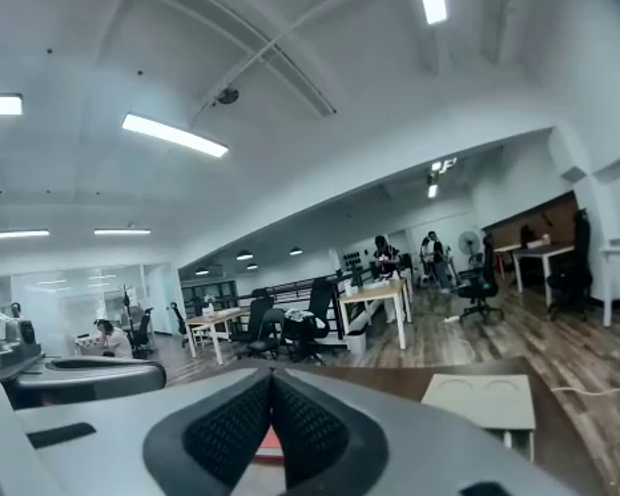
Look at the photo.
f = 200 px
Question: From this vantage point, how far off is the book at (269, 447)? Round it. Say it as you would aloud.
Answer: twenty-eight centimetres

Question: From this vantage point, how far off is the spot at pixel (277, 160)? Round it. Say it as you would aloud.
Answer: three hundred fourteen centimetres

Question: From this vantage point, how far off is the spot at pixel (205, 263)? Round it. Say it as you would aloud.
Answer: four hundred fifty-two centimetres

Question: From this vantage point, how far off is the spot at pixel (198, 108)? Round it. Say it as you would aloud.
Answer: two hundred fourteen centimetres

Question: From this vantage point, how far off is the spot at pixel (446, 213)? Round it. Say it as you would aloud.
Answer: four hundred ninety-two centimetres

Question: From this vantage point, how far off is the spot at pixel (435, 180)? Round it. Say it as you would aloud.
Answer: four hundred fifty-five centimetres

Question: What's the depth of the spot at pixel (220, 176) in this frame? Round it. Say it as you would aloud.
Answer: three hundred sixty-five centimetres

